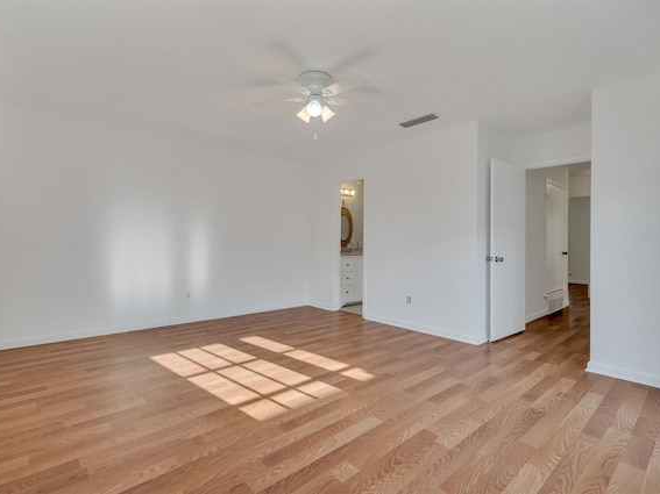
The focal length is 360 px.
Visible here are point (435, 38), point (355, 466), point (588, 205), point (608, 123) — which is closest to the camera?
point (355, 466)

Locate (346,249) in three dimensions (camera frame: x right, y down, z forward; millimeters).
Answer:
(319, 45, 6807)

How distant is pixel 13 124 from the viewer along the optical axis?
3.79m

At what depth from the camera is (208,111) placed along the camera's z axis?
3.78 m

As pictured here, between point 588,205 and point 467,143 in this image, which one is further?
point 588,205

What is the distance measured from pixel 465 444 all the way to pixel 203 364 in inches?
93.5

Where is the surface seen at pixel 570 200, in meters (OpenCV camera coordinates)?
(6.32, -1.22, 9.20)

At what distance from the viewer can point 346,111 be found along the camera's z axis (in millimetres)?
3743

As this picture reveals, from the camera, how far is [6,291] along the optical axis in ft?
12.3

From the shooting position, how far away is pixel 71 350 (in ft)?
12.3

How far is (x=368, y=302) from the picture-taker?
17.3 feet

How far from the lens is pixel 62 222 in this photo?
4.08 metres

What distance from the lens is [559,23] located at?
7.17 feet

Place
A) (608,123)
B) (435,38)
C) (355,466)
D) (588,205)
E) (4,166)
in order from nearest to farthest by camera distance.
(355,466), (435,38), (608,123), (4,166), (588,205)

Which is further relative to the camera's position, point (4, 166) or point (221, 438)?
point (4, 166)

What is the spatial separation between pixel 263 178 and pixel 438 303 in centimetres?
332

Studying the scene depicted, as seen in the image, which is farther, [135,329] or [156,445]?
[135,329]

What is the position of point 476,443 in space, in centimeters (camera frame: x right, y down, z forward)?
(84, 113, 203)

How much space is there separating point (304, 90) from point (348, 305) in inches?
166

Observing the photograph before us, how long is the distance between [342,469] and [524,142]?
4.38 meters

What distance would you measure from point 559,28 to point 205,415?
339 centimetres

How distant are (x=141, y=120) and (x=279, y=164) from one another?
7.40 feet

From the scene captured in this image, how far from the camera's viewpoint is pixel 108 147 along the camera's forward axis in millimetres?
4354
